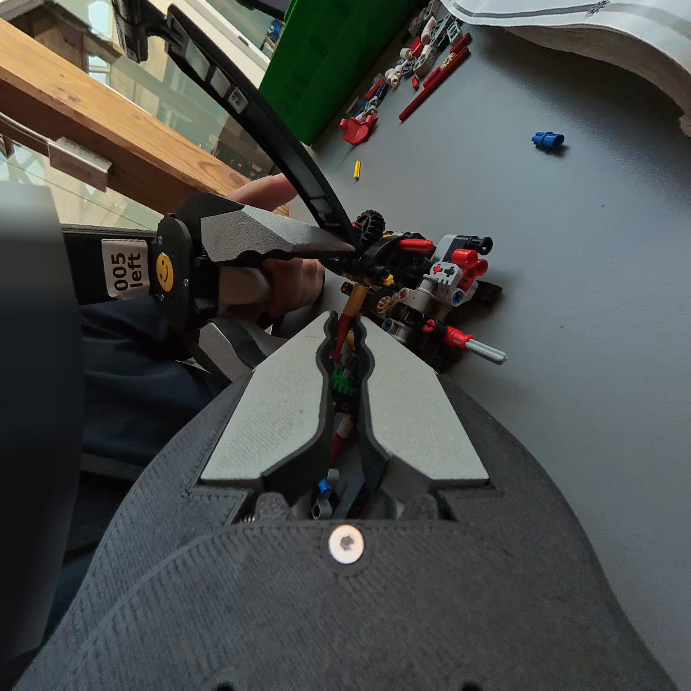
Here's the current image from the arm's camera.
> I need to know: is the spot at pixel (420, 150) over 440 millimeters from the camera? Yes or no?
no
> How far back from the lens is the grey table at (560, 261), in millimetres?
112 millimeters, roughly.
> Quick one: depth of the spot at pixel (383, 66), in millimetres?
That's 344 millimeters.
> How far does the camera sit from the spot at pixel (191, 30), in millimetres?
Looks like 82 millimeters.
> Estimate depth: the spot at pixel (333, 210). I need it in millimetres.
119 millimeters or so.
> How far apart are the spot at pixel (420, 150) and the spot at pixel (191, 30) in real space, point to point, in millimetres?
About 179 millimeters apart.
> Straight-line distance, the spot at pixel (497, 229) to the grey table at (560, 261), in millimetres?
About 39 millimeters, straight-line.
